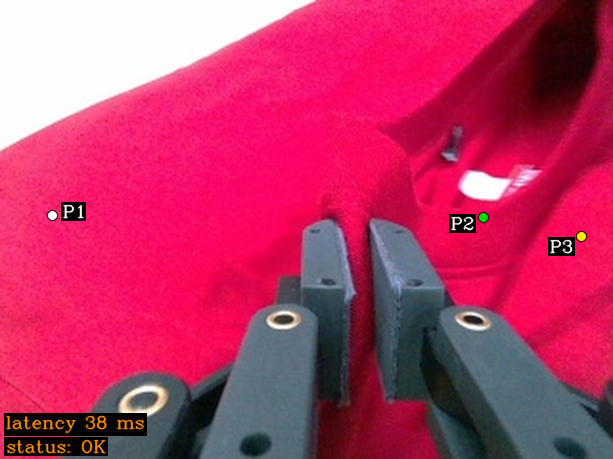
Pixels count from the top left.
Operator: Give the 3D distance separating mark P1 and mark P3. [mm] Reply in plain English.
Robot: roughly 228 mm
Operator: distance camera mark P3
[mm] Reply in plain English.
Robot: About 174 mm.
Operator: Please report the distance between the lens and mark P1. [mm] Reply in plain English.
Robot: 182 mm from the camera.
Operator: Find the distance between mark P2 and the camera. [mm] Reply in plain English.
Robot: Close to 172 mm.
